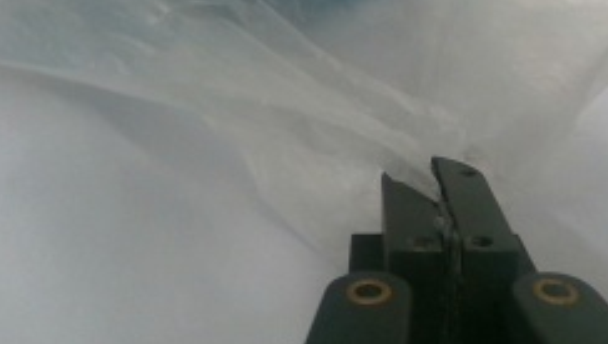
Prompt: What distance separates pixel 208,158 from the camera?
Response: about 4.9 inches

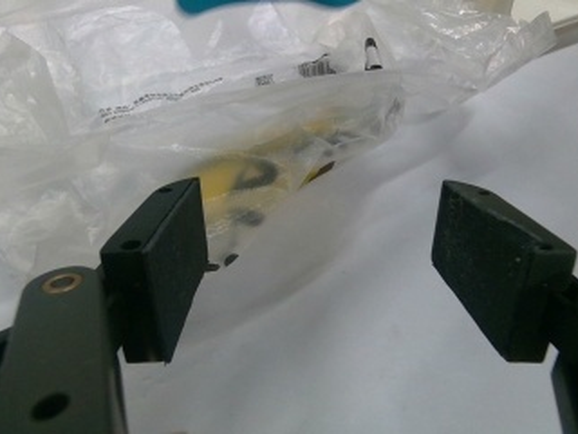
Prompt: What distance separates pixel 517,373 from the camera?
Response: about 6.6 inches

